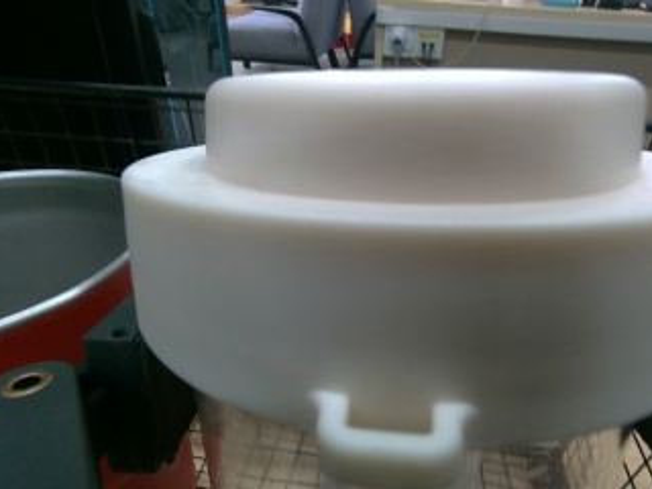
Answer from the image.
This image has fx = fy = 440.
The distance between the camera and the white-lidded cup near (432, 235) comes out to 4 centimeters.
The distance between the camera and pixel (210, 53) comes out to 160 centimeters.
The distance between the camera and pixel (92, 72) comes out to 111 centimeters.
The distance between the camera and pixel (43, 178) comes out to 15 centimeters.
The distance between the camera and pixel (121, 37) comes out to 112 centimeters.
